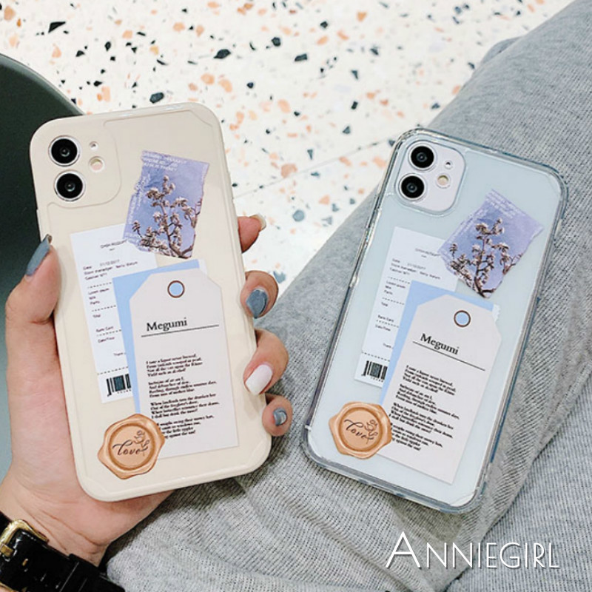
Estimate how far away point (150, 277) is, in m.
0.237
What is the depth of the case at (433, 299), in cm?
25.6
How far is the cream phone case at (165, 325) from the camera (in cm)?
24.3
